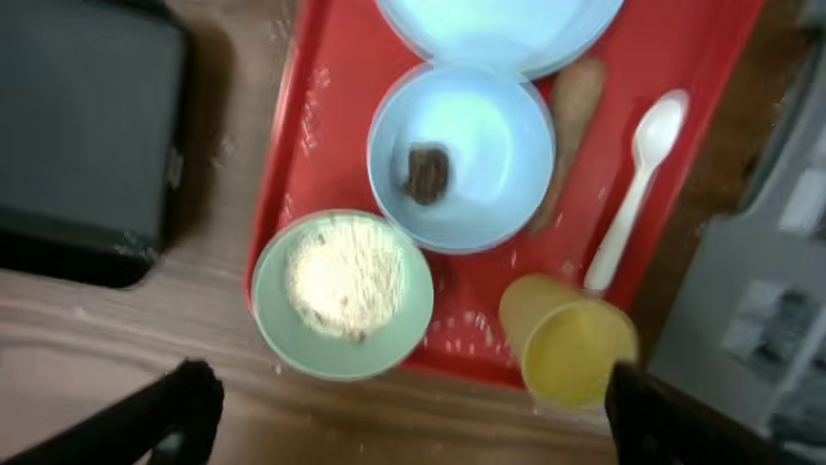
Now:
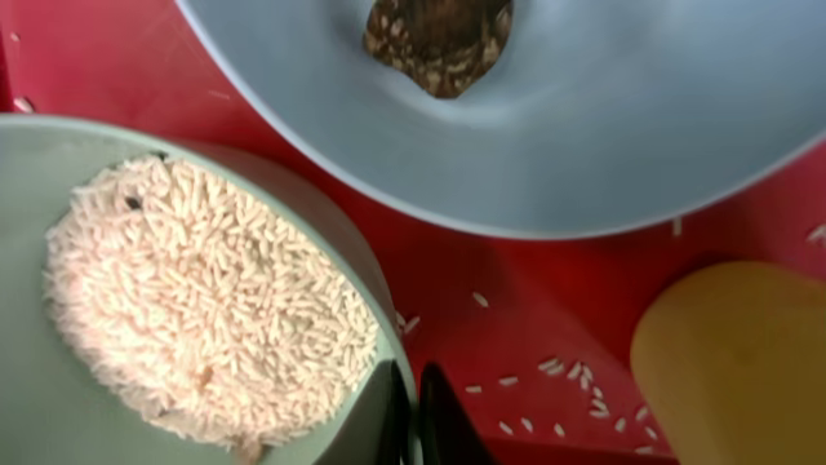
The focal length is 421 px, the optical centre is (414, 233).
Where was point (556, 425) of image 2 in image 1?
[471, 344]
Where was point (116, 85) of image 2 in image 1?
[327, 195]
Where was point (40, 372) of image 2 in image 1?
[279, 293]
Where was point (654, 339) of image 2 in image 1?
[505, 300]
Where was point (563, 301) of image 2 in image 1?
[473, 286]
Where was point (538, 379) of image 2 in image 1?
[463, 320]
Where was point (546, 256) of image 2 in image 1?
[467, 267]
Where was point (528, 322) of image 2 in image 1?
[459, 293]
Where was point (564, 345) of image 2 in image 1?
[474, 305]
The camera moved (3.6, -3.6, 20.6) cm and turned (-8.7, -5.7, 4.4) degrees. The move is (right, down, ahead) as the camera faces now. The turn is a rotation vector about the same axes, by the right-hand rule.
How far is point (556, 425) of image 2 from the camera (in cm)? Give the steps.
Same point in image 1: (471, 344)
Lens distortion: small
With the camera's turn undone = (471, 344) rotated by (8.7, 5.7, -4.4) degrees = (518, 273)
Disparity in y = 273 - 425 = -152 px
Pixels from centre = 273 - 233 = 40 px
Depth = (focal length * move down - pixels from centre * move ahead) / disparity = (421 * (-3.6) - 40 * 20.6) / (-152) = (-1515.6 - 824) / (-152) = -2339.6 / (-152) = 15.4 cm
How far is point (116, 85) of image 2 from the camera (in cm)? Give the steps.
Same point in image 1: (327, 195)
Lens distortion: small
With the camera's turn undone = (327, 195) rotated by (8.7, 5.7, -4.4) degrees = (363, 136)
Disparity in x = 363 - 116 = 247 px
Pixels from centre = 363 - 414 = -51 px
Depth = (focal length * move right - pixels from centre * move ahead) / disparity = (421 * 3.6 - (-51) * 20.6) / 247 = (1515.6 - (-1050.6)) / 247 = 2566.2 / 247 = 10.4 cm
